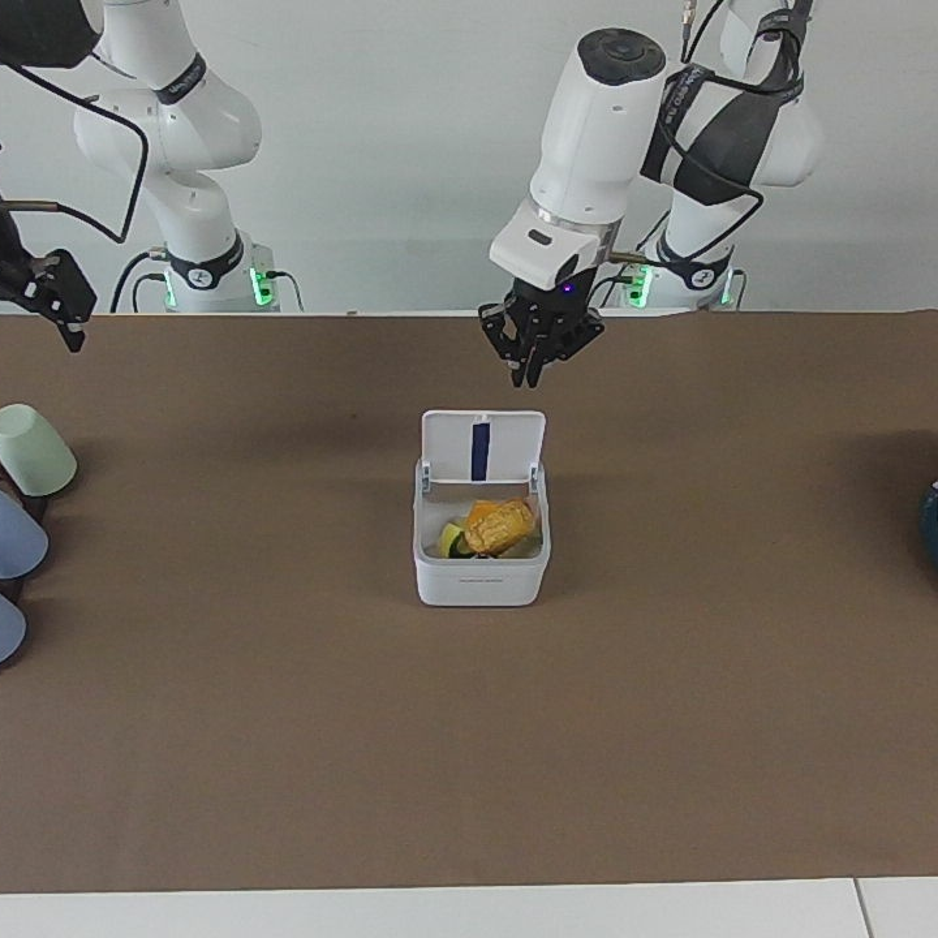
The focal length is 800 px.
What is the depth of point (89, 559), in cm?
97.6
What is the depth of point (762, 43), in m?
0.693
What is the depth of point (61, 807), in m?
0.812
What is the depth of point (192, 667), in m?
0.901
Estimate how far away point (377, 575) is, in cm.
97.5
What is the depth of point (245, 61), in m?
1.548
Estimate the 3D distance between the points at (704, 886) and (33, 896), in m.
0.648
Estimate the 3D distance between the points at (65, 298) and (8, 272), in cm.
4.4
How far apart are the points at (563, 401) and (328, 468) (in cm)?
34.5
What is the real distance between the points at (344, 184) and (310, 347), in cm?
73.2
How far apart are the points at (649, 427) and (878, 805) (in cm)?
52.7
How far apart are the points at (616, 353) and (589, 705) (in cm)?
54.9
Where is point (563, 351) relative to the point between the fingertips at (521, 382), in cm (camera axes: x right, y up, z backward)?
4.0, 2.8, 4.5
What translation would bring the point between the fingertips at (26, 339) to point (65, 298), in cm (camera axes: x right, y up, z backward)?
6.7, 2.3, 6.5
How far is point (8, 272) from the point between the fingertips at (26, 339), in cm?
9.9
